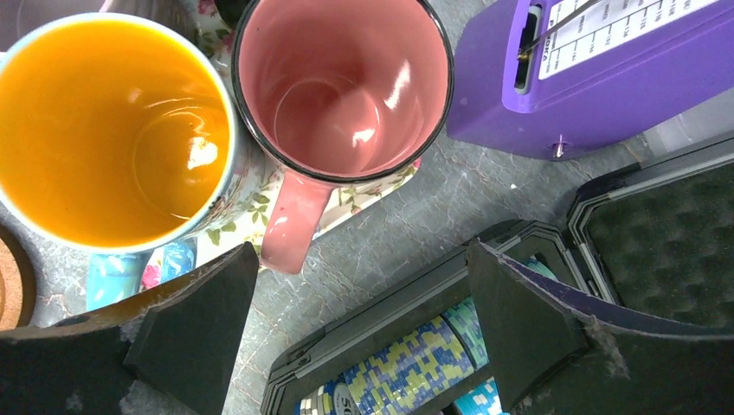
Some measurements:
Seen from the wrist camera, the pink mug located at (343, 134) is offset from the fingertips by 11 mm left.
Seen from the wrist camera, the black case located at (350, 339) is offset from the fingertips by 7 mm left.
The black case located at (350, 339) sits 215 mm from the camera.
